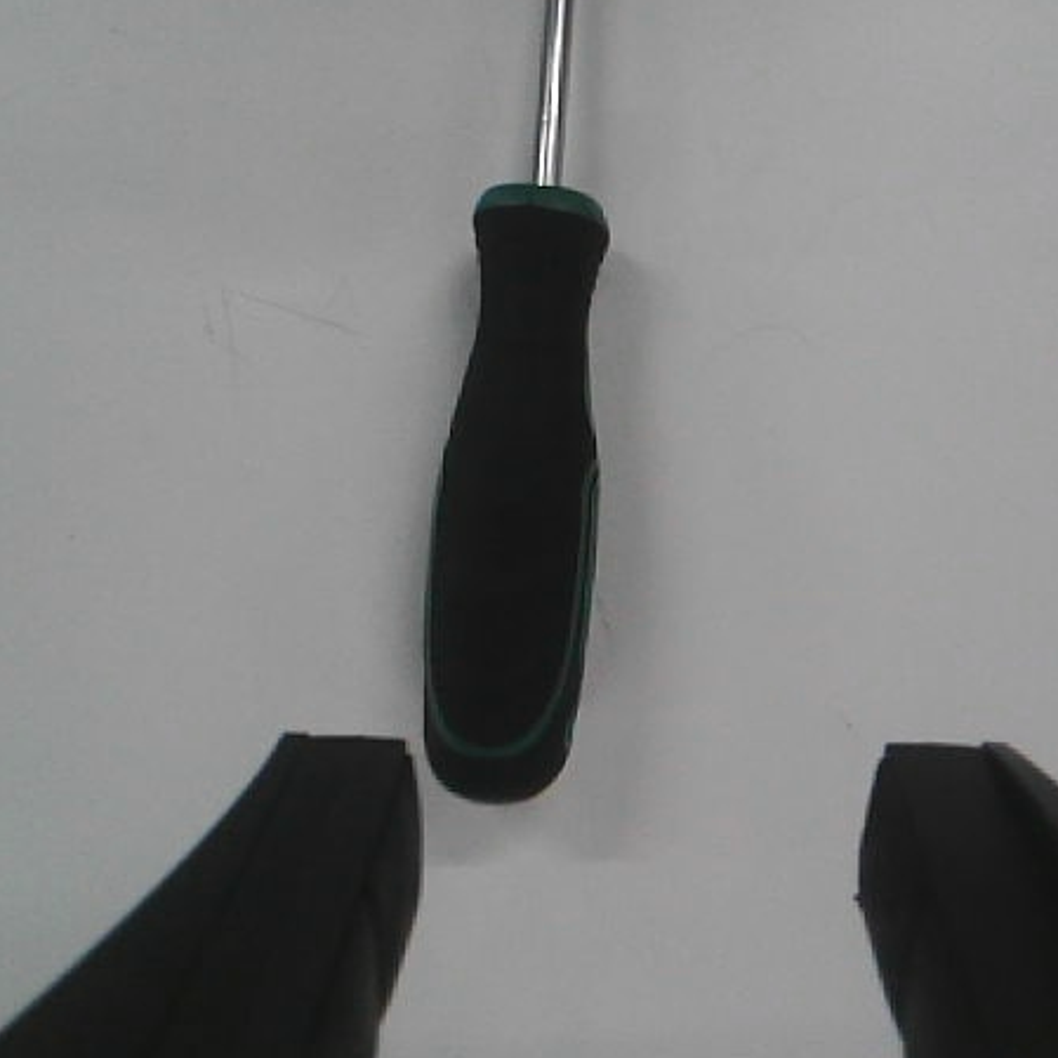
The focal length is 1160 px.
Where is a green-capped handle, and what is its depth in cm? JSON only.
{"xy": [517, 496], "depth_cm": 21.6}
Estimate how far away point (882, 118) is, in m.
0.23
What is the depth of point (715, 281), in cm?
22.9
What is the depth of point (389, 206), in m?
0.23
